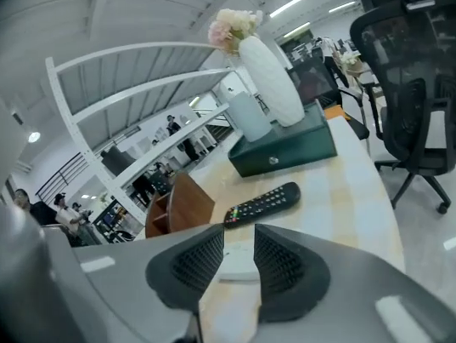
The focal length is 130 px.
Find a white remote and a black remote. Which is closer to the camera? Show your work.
White remote: pixel (241, 265), depth ≈ 13.8 cm
Black remote: pixel (263, 202), depth ≈ 20.9 cm
Depths: 13.8 < 20.9
Closer: white remote
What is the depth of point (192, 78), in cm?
110.6
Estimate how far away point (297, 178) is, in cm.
23.4
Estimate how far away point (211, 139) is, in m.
4.03
